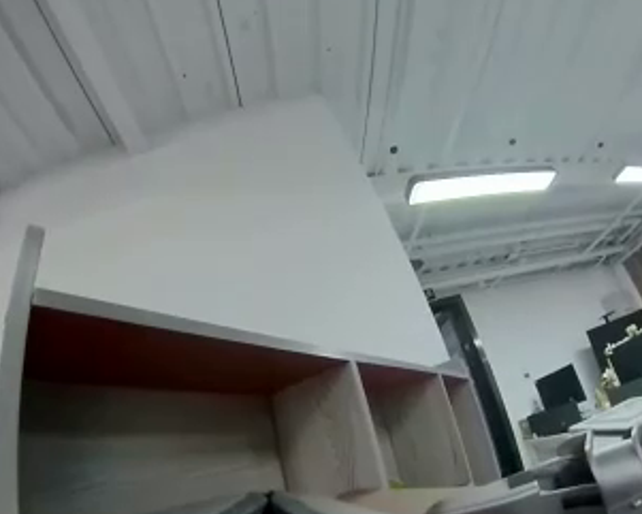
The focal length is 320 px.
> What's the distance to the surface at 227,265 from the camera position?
108.4 cm.
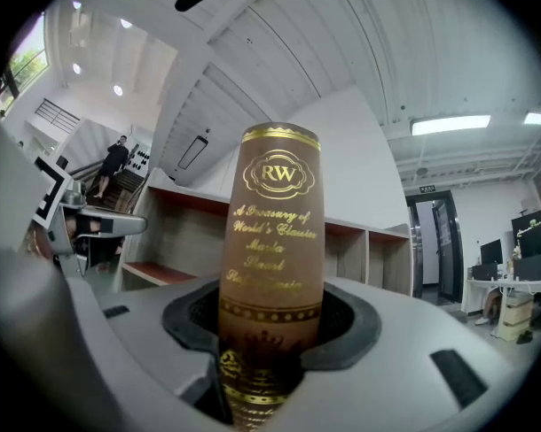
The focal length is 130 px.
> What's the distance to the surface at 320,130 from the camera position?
100.8 cm.
